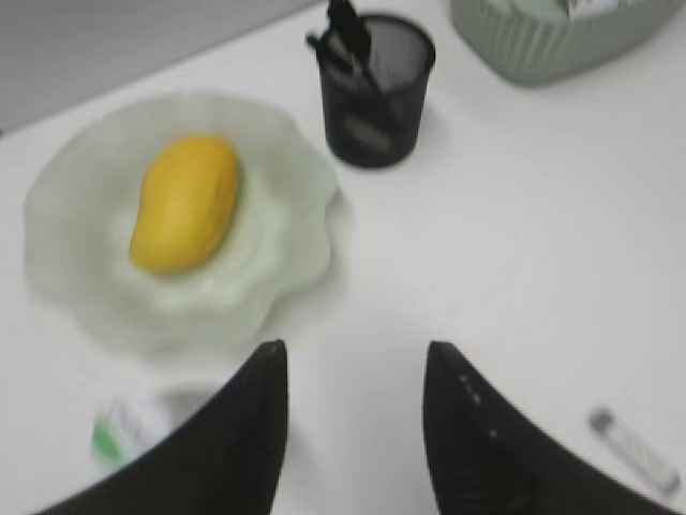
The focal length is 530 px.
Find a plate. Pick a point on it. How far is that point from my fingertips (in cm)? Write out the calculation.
Where the fingertips would meet: pixel (355, 394), depth ≈ 12.0 cm
Plate: pixel (63, 214), depth ≈ 37.0 cm
Ahead = object depth - fingertip depth = 37.0 - 12.0 = 25.0 cm
Right of the fingertips ≈ -19.7 cm
Down from the fingertips ≈ -5.3 cm
Distance = sqrt(ahead^2 + right^2 + down^2) = sqrt(25.0^2 + (-19.7)^2 + (-5.3)^2) = 32.3 cm
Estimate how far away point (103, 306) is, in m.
0.35
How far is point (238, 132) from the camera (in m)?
0.40
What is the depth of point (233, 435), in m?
0.08
